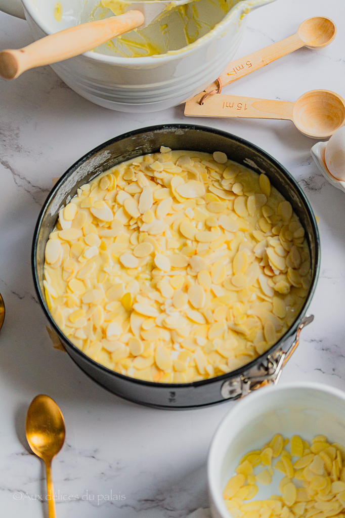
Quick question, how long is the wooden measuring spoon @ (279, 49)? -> approx. 4.8 inches
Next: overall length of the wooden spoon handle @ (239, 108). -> approx. 3.4 inches
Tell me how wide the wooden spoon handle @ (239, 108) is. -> approx. 0.6 inches
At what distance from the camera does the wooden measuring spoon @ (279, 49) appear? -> approx. 24.0 inches
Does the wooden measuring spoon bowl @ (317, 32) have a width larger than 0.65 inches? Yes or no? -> yes
